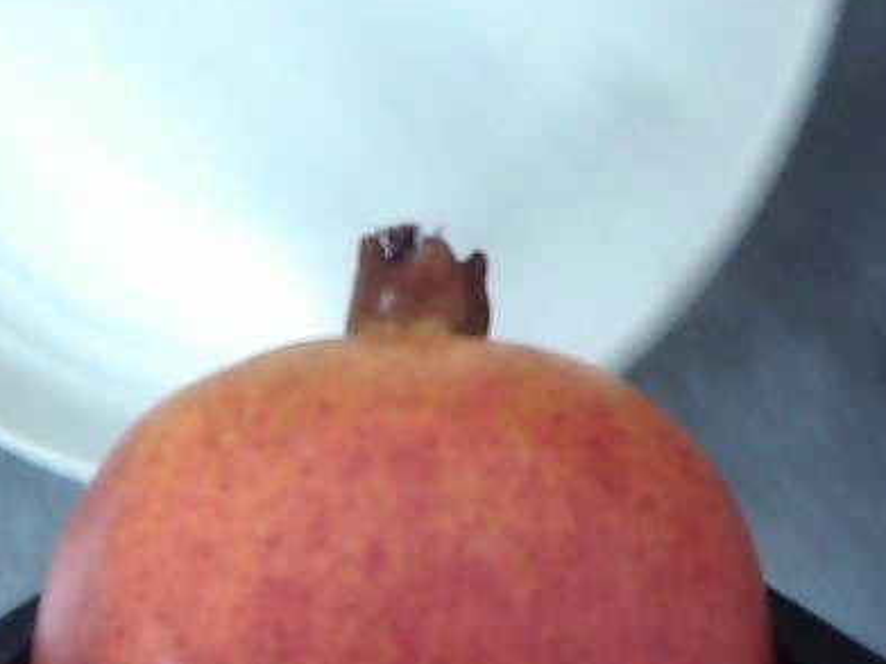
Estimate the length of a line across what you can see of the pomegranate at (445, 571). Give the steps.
Physical size ~ 6.6 cm
Endpoints: (50, 571), (757, 571)
Apparent size = 757 - 50 = 707 px
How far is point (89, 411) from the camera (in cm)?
19.3
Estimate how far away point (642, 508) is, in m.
0.088
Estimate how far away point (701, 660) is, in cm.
8.4
